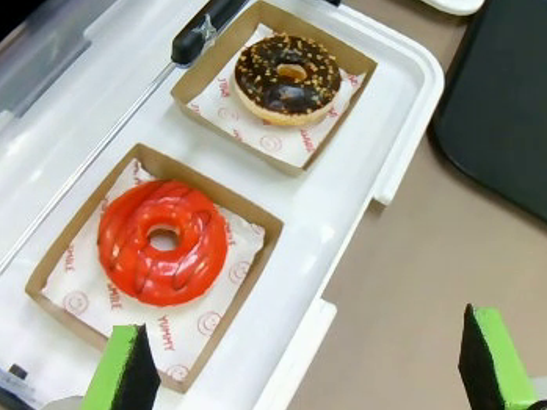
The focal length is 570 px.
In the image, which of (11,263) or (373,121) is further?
(373,121)

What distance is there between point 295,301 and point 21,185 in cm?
23.4

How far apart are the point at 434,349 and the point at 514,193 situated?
174 millimetres

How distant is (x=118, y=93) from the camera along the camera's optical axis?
1.561ft

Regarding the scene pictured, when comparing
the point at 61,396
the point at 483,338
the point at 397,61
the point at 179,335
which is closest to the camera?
the point at 483,338

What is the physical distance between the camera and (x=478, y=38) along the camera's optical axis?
58.6cm

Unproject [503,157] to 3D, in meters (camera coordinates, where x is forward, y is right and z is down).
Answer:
(0.516, 0.222, -0.043)

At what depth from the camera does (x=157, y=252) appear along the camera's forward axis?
38.4 centimetres

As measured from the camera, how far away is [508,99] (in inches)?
21.71

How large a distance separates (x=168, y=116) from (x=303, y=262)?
0.549 feet

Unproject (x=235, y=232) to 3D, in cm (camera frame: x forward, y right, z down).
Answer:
(42.5, -2.8, 2.1)

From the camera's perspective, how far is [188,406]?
0.369 metres

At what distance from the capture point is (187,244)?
385 millimetres

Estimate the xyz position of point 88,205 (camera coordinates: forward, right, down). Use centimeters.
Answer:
(40.0, -13.5, 0.2)

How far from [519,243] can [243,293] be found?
9.97 inches

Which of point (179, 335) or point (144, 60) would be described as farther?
point (144, 60)

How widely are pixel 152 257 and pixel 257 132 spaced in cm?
15.3

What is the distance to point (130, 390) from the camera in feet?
0.383

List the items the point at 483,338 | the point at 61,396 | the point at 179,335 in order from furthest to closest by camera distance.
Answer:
the point at 179,335
the point at 61,396
the point at 483,338

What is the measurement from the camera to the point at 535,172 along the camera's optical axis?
0.514 meters

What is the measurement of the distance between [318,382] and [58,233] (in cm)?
21.5

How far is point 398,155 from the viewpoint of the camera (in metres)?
0.470

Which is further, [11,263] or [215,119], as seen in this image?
[215,119]
